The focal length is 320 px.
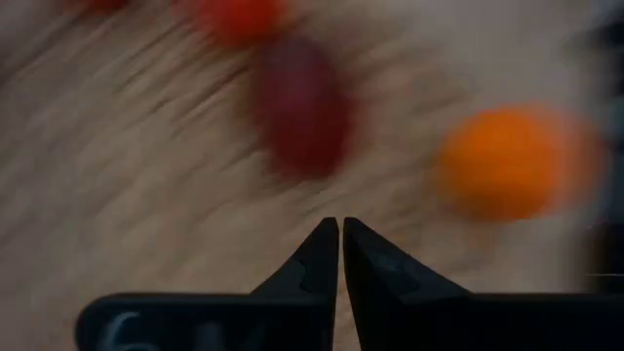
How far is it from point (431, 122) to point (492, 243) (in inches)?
4.24

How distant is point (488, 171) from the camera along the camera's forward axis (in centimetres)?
18.3

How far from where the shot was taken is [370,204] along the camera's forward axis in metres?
0.228

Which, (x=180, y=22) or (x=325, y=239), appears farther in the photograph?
(x=180, y=22)

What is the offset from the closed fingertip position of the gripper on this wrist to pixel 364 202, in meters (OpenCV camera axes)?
(0.026, -0.002, 0.118)

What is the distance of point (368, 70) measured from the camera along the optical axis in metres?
0.270

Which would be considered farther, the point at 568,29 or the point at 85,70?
the point at 568,29

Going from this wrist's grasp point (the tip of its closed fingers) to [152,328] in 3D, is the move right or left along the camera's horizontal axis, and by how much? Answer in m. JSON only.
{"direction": "left", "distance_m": 0.028}

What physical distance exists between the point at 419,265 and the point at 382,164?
0.176 metres

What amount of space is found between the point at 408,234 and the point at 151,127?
196 millimetres

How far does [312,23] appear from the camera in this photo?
277mm

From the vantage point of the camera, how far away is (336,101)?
25.4 cm

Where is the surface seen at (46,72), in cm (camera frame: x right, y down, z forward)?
(-18.9, -7.5, 22.0)

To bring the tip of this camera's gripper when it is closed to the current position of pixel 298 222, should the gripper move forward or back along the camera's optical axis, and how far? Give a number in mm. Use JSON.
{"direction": "forward", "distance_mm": 105}

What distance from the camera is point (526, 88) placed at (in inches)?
12.30

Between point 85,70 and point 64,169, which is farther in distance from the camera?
point 85,70

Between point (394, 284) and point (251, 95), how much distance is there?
0.685ft

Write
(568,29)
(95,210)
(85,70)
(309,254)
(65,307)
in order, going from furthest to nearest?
(568,29)
(85,70)
(95,210)
(65,307)
(309,254)

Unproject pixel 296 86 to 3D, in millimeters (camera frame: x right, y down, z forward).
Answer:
(-14, -74, 252)

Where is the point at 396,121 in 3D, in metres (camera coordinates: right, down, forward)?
(0.067, -0.047, 0.258)

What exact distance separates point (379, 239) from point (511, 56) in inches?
13.22

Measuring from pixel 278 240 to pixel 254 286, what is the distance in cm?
3.2

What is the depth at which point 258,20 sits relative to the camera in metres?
0.212

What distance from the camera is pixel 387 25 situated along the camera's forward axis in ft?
0.961

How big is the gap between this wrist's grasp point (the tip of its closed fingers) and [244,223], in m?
0.113

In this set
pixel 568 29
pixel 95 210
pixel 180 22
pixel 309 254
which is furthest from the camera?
pixel 568 29

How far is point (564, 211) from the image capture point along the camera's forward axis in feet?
0.881
